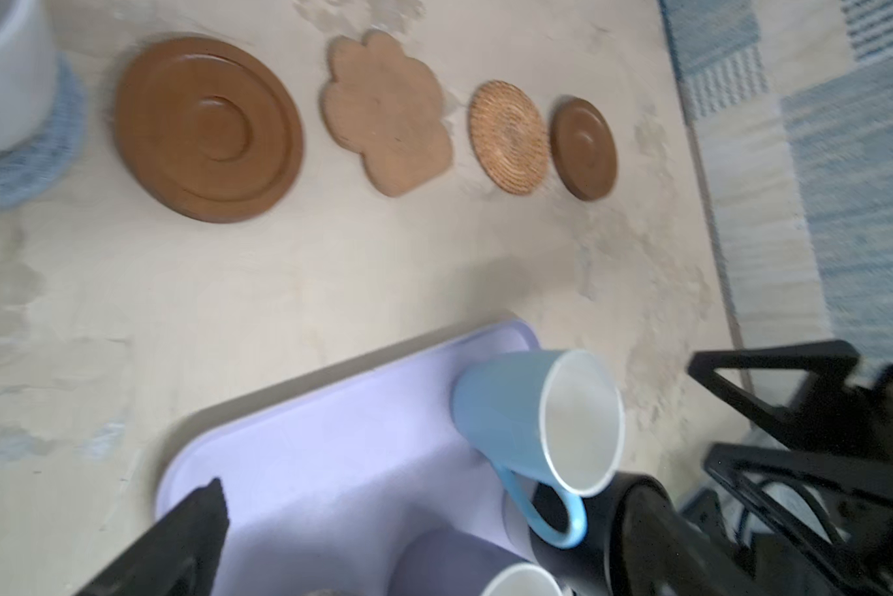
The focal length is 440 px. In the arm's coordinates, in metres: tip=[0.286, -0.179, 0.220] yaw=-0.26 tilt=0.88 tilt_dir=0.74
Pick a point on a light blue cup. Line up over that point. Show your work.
Light blue cup: pixel (499, 411)
Where the gripper would land: (233, 430)
Gap right in the picture: about 0.156 m
Gap up in the picture: about 0.006 m
Picture right, in the arm's axes = (cos(yaw), sin(yaw)) = (cos(-0.26), sin(-0.26)) = (0.966, -0.257)
Picture up, in the arm's axes = (-sin(yaw), cos(yaw)) = (0.257, 0.966)
Move = gap right * picture right + gap up * picture up = 0.156 * (0.966, -0.257) + 0.006 * (0.257, 0.966) = (0.152, -0.034) m
New position = tip + move = (0.286, -0.179) + (0.152, -0.034) = (0.438, -0.213) m
Distance to move = sqrt(0.152^2 + (-0.034)^2) = 0.156 m
Lined up already (within 0.02 m)? 0.156 >= 0.02, so no
